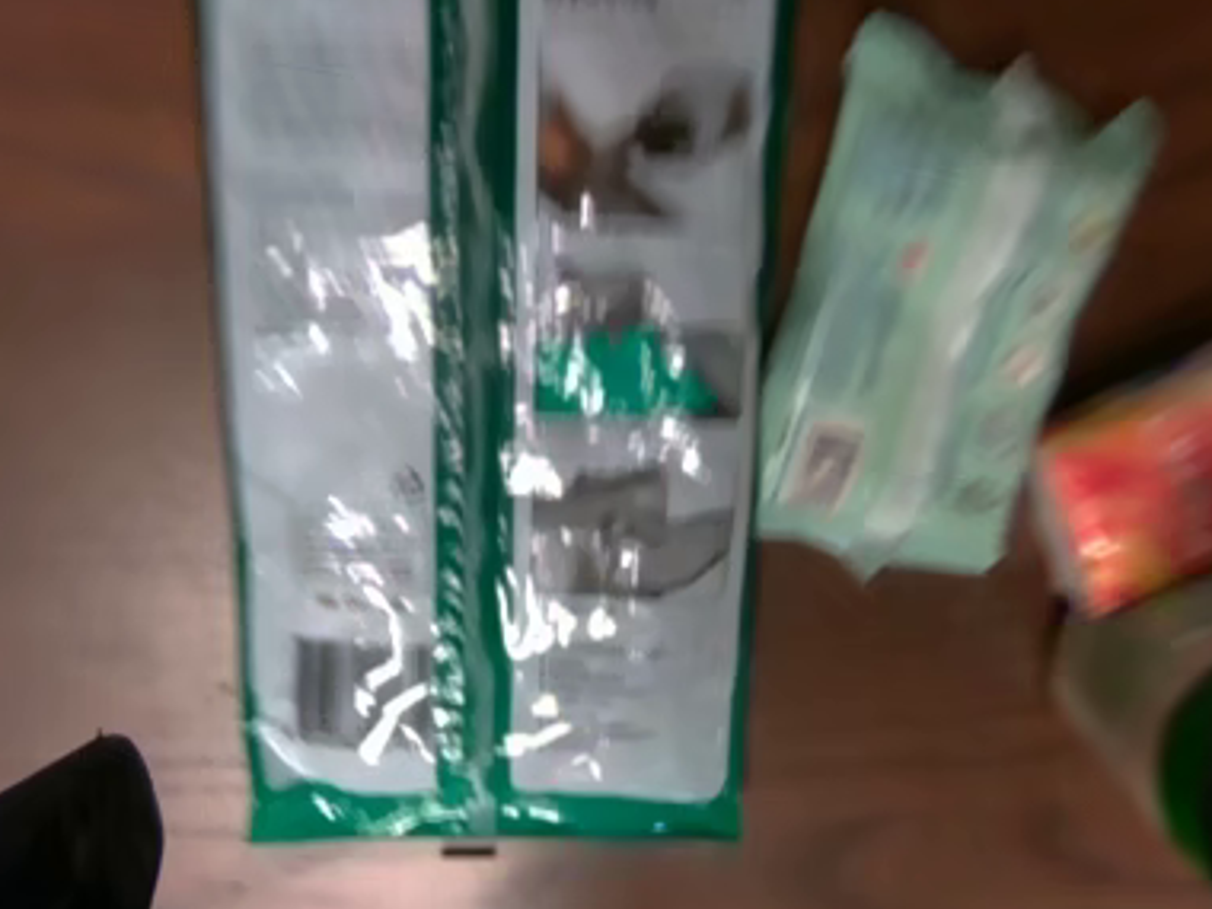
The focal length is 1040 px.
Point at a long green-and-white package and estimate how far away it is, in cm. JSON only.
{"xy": [492, 23], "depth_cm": 22.8}
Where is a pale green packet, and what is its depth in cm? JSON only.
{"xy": [974, 199], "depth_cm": 24.6}
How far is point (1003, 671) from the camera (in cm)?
31.2
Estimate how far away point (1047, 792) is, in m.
0.327
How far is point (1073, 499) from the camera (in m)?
0.271
